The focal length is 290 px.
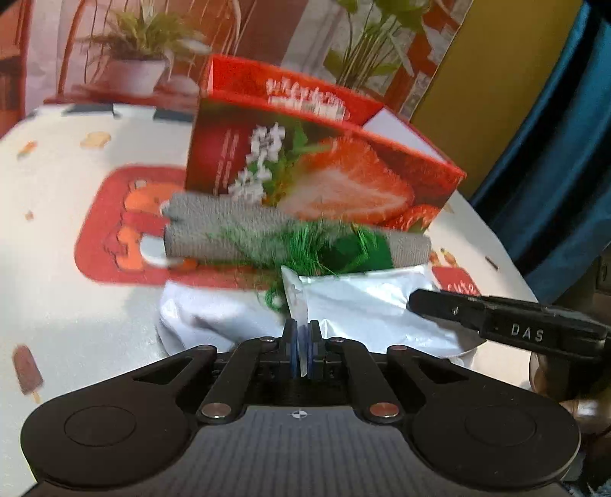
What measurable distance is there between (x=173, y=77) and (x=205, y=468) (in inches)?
27.32

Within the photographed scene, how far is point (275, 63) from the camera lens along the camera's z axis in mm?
542

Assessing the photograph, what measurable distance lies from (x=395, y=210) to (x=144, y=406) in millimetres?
316

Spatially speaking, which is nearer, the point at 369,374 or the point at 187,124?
the point at 369,374

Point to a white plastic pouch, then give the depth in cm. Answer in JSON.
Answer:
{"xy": [367, 302], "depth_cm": 20.6}

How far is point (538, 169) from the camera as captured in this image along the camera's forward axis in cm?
48.7

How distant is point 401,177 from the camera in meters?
0.282

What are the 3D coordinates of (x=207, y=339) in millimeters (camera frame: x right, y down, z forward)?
(-55, 48, 159)

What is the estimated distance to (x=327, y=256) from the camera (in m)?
0.251

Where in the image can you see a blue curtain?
(565, 153)

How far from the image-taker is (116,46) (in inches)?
15.46

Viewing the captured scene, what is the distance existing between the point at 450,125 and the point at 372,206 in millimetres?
602

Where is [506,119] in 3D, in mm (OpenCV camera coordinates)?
(584, -393, 581)

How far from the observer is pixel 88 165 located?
26.5 centimetres

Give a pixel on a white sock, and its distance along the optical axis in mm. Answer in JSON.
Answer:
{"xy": [214, 317], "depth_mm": 163}

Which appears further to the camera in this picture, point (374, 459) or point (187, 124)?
point (187, 124)

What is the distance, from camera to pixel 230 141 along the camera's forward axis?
21.3cm

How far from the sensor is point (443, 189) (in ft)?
1.020

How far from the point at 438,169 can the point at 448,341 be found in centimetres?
19.9

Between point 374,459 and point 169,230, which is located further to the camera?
point 169,230
